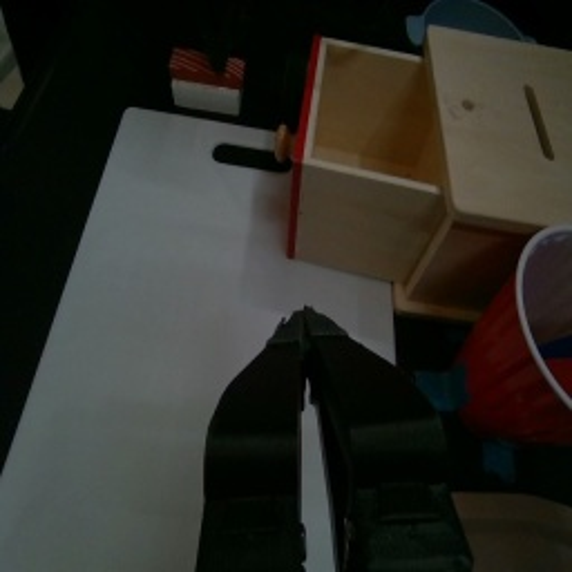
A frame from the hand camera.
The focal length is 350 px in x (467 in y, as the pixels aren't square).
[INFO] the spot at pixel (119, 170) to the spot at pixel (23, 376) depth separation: 9.0 centimeters
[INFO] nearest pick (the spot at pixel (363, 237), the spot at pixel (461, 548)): The spot at pixel (461, 548)
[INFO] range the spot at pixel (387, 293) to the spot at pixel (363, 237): 5.6 centimeters
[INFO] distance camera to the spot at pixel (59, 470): 22.9 centimeters
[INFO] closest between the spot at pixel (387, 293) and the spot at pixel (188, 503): The spot at pixel (188, 503)
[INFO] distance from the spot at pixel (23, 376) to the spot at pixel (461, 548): 29.1 centimeters
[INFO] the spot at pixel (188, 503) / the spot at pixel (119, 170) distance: 24.3 centimeters
